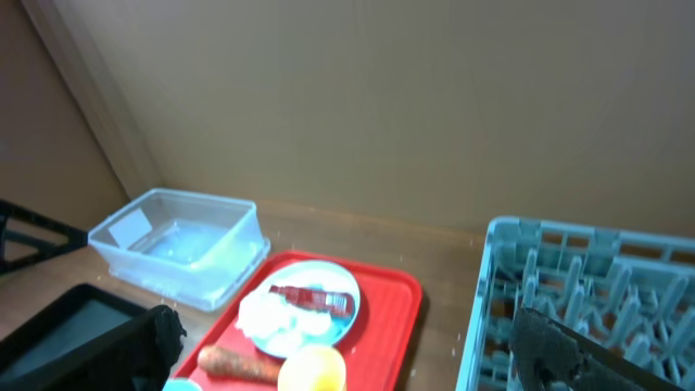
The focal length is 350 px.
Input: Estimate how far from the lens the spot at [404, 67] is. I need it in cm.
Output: About 54.9 cm
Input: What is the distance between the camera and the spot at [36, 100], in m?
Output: About 0.772 m
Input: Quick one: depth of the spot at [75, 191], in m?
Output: About 0.868 m
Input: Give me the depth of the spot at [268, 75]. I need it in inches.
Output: About 26.5 in
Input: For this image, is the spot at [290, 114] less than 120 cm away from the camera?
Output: Yes
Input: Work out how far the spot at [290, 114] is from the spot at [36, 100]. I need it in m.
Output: About 0.580 m
